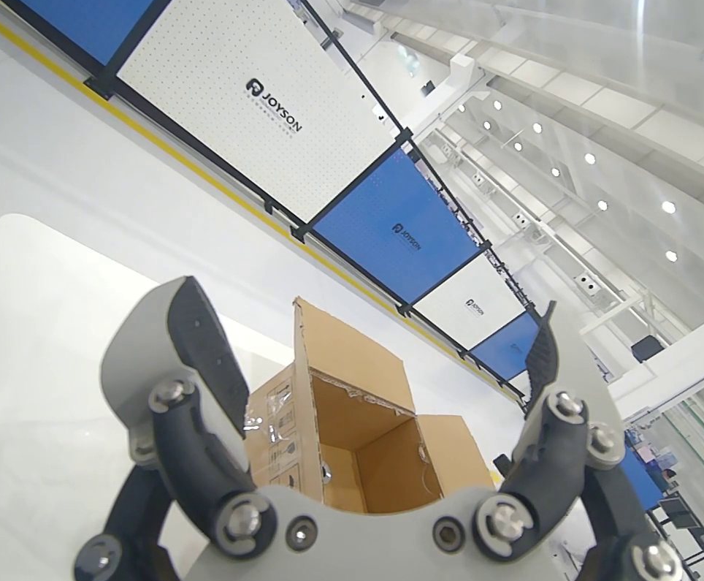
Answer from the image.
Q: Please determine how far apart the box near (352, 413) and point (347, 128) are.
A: 7.3 feet
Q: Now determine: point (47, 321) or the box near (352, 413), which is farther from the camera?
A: The box near (352, 413)
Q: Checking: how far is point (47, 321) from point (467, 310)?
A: 12.7 feet
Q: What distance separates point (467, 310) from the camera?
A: 12.8 feet
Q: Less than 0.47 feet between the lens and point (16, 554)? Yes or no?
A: No
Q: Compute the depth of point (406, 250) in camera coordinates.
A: 10.5 feet
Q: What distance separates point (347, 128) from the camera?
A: 7.9 feet
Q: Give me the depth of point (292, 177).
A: 8.3 feet
